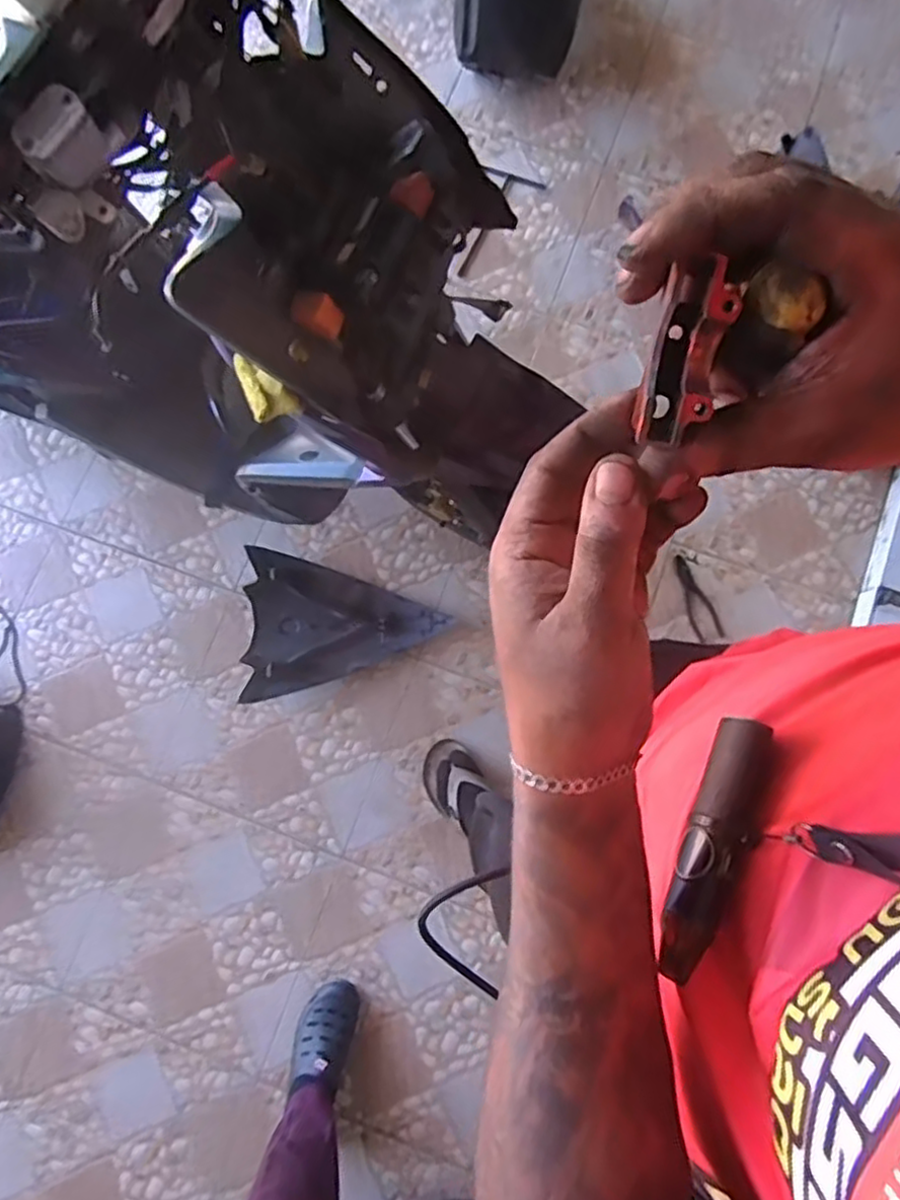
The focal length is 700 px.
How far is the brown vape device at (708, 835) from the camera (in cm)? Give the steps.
Endpoints: (758, 721), (671, 981)
Actual size ≈ 12.3 cm
Size in the image = √((758 - 671)² + (981 - 721)²) = 274 px
Distance = focal length · actual size / size in the image = 700 · 12.3 / 274 = 31.4 cm
